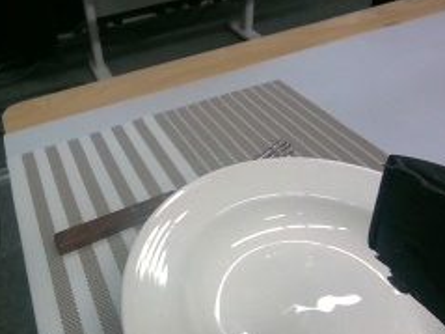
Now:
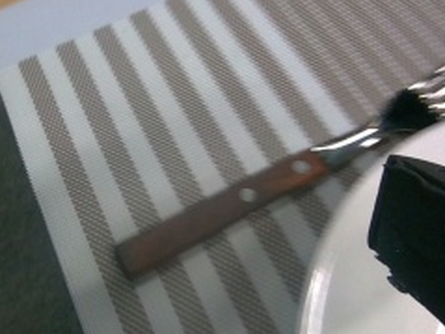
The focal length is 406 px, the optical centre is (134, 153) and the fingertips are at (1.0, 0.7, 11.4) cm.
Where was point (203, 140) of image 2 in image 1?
[118, 190]
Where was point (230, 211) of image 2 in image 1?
[124, 220]
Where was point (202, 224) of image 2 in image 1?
[105, 224]
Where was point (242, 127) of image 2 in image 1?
[141, 184]
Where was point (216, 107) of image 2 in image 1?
[129, 176]
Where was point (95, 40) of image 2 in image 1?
[68, 145]
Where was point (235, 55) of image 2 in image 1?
[145, 152]
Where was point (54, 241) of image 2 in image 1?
[22, 235]
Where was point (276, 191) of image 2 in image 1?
[150, 209]
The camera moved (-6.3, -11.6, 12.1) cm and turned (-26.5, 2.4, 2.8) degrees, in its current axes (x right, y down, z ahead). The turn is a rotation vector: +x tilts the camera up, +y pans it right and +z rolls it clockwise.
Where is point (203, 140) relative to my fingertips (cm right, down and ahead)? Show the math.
Match in image 1: (118, 190)
Lens distortion: small
Corrected for the turn = (118, 190) rotated by (26.5, -2.4, -2.8) degrees = (96, -4)
Disparity in y = -4 - 140 = -144 px
Pixels from centre = -4 - 153 = -157 px
Depth = (focal length * move down - pixels from centre * move ahead) / disparity = (406 * (-11.6) - (-157) * 12.1) / (-144) = (-4709.6 - (-1899.7)) / (-144) = -2809.9 / (-144) = 19.5 cm
Right of the camera = (x - centre x) * depth / focal length = (203 - 134) * 19.5 / 406 = 3.3 cm
Down from the camera = (y - centre y) * depth / focal length = (140 - 153) * 19.5 / 406 = -0.6 cm
From the fingertips = (right, down, depth) - fingertips = (3.3, -0.6, 19.5) - (1.0, 0.7, 11.4) = (2.3, -1.3, 8.1) cm
Would the fingertips close on that exact spot? no
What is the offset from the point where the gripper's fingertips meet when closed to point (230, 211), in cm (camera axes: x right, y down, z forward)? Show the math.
Match in image 1: (124, 220)
Lens distortion: small
Corrected for the turn = (124, 220) rotated by (26.5, -2.4, -2.8) degrees = (105, 29)
Disparity in y = 29 - 211 = -182 px
Pixels from centre = 29 - 153 = -124 px
Depth = (focal length * move down - pixels from centre * move ahead) / disparity = (406 * (-11.6) - (-124) * 12.1) / (-182) = (-4709.6 - (-1500.4)) / (-182) = -3209.2 / (-182) = 17.6 cm
Right of the camera = (x - centre x) * depth / focal length = (230 - 134) * 17.6 / 406 = 4.2 cm
Down from the camera = (y - centre y) * depth / focal length = (211 - 153) * 17.6 / 406 = 2.5 cm
From the fingertips = (right, down, depth) - fingertips = (4.2, 2.5, 17.6) - (1.0, 0.7, 11.4) = (3.2, 1.8, 6.2) cm
Would the fingertips close on that exact spot? no
